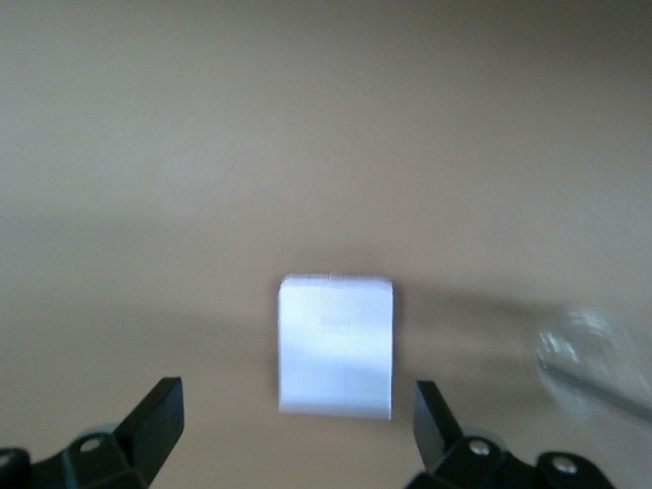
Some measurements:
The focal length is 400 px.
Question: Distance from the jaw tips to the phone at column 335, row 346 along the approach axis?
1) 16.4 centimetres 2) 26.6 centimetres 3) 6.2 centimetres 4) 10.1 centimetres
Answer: 4)

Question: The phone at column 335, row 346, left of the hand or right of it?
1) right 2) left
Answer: 1)

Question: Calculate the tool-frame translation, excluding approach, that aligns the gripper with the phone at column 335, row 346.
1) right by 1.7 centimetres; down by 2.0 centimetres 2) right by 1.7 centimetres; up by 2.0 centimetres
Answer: 1)

